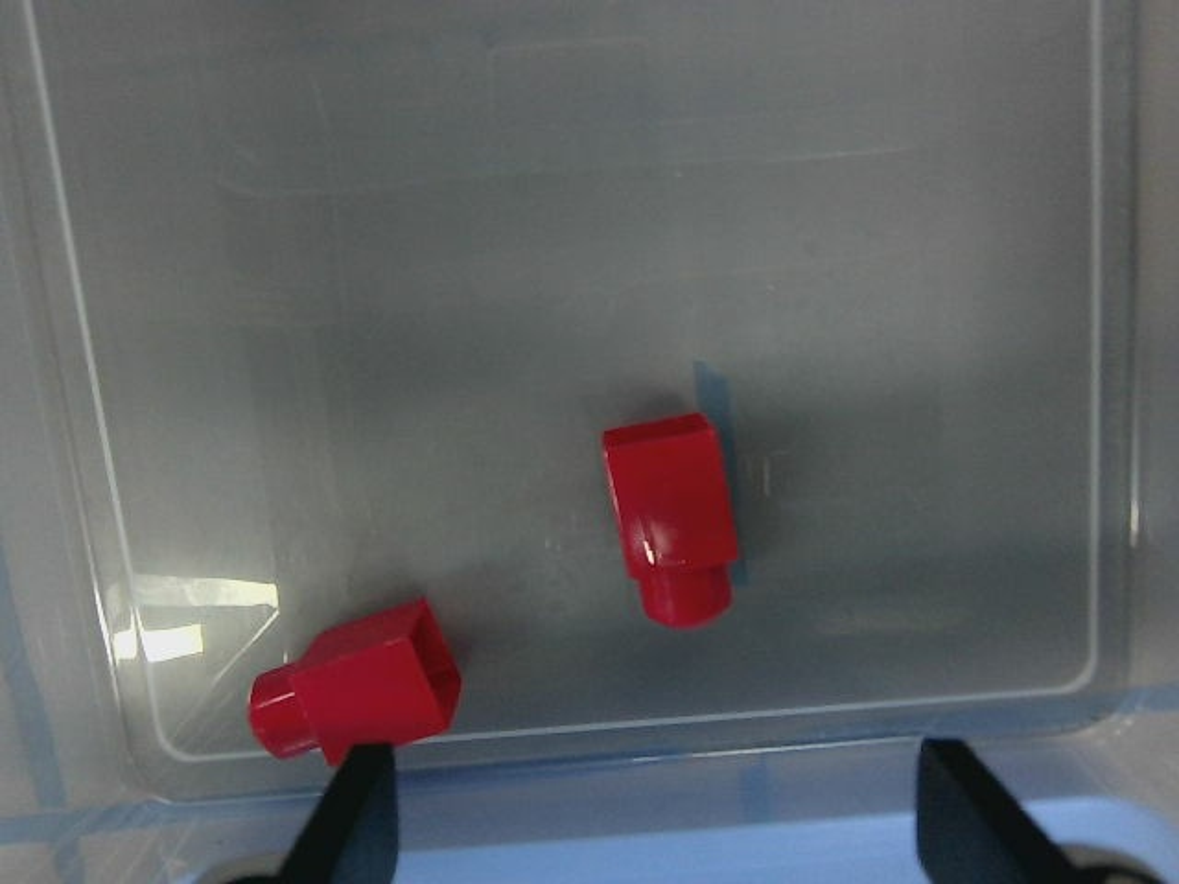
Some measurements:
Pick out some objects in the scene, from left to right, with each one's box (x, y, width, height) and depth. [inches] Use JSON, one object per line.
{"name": "clear plastic bin", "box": [0, 0, 1179, 880], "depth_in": 10.1}
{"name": "red plastic connector", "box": [249, 600, 212, 166], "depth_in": 9.4}
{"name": "red plastic connector", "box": [602, 414, 137, 214], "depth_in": 9.1}

